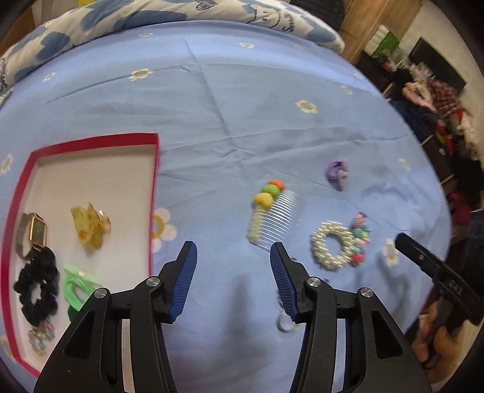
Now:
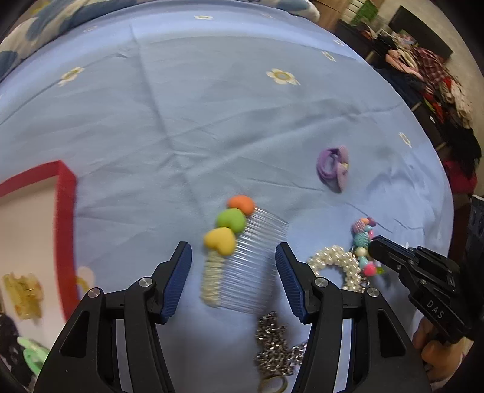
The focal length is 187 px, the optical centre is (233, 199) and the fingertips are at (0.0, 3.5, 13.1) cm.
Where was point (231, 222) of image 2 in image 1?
[271, 190]
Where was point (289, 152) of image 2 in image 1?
[307, 160]
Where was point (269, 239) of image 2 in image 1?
[293, 207]
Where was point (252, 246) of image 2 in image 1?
[282, 208]
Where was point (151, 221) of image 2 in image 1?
[219, 185]
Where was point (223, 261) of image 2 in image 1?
[264, 212]
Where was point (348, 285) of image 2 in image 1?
[344, 250]
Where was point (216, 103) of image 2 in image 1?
[261, 121]
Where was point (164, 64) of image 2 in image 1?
[222, 85]
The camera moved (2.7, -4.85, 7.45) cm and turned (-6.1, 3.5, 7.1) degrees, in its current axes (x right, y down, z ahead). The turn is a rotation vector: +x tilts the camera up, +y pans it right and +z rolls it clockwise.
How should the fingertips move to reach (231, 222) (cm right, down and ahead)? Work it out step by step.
In image 1: (271, 190)
Lens distortion: small
Corrected for the turn = (271, 190) rotated by (6.1, -3.5, -7.1) degrees = (257, 166)
Parallax in y = 166 - 222 = -56 px
Pixels from centre = 166 - 199 = -33 px
Depth = (focal length * move down - pixels from centre * move ahead) / parallax = (187 * (-4.85) - (-33) * 7.45) / (-56) = (-906.95 - (-245.85)) / (-56) = -661.1 / (-56) = 11.8 cm
Right of the camera = (x - centre x) * depth / focal length = (231 - 233) * 11.8 / 187 = -0.1 cm
Down from the camera = (y - centre y) * depth / focal length = (222 - 199) * 11.8 / 187 = 1.5 cm
Offset = (right, down, depth) - fingertips = (-0.1, 1.5, 11.8) - (0.0, 3.5, 13.1) = (-0.1, -2.0, -1.3) cm
Would the fingertips close on that exact spot? no
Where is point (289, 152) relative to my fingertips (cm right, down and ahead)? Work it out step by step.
In image 1: (307, 160)
Lens distortion: too large to triangulate
Estimated depth: about 17.0 cm
Right of the camera: about 5.4 cm
Down from the camera: about -4.5 cm
Offset = (right, down, depth) - fingertips = (5.4, -4.5, 17.0) - (0.0, 3.5, 13.1) = (5.4, -8.0, 3.9) cm
Would the fingertips close on that exact spot? no
